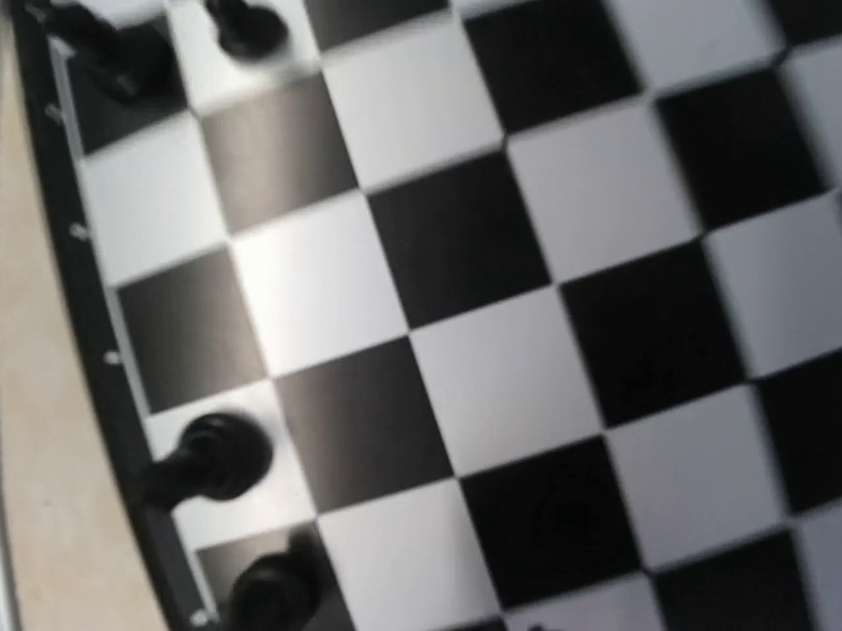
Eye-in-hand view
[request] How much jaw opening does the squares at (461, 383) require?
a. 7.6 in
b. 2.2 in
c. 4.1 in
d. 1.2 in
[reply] d.
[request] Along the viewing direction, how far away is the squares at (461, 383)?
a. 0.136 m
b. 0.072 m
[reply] a.
